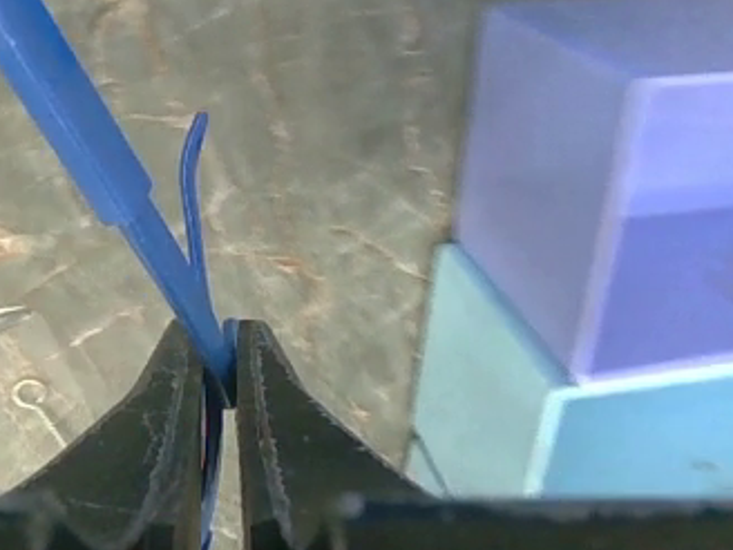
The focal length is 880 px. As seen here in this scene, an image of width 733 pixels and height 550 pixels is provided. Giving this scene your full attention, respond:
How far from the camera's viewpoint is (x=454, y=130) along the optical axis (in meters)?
0.252

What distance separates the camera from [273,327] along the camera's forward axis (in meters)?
0.267

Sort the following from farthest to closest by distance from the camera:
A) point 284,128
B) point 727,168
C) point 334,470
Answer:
point 727,168, point 284,128, point 334,470

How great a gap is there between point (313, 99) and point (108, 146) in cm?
14.2

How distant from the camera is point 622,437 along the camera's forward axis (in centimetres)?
30.9

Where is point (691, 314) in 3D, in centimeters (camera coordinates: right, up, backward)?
(8.2, -1.0, -23.8)

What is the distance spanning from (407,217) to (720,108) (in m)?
0.099

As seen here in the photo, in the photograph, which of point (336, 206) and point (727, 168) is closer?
point (336, 206)

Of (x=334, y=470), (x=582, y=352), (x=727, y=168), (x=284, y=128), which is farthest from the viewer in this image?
(x=727, y=168)

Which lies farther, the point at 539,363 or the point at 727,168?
the point at 727,168

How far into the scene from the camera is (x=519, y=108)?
8.69 inches

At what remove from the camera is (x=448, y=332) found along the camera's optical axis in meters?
0.270

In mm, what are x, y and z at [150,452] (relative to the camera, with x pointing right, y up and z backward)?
(-22, -18, -88)

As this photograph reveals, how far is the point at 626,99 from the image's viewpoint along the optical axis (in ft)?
0.588

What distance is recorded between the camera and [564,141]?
20.2cm

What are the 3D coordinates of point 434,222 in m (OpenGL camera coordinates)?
(0.020, 0.016, -0.267)

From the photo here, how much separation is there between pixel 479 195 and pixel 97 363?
12.0 cm

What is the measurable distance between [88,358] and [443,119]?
0.124 m

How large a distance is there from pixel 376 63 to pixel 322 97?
0.055ft

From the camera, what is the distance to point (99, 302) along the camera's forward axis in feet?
0.796

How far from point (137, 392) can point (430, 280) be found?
0.178 m

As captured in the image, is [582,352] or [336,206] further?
[336,206]

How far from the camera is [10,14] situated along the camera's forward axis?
8.3cm
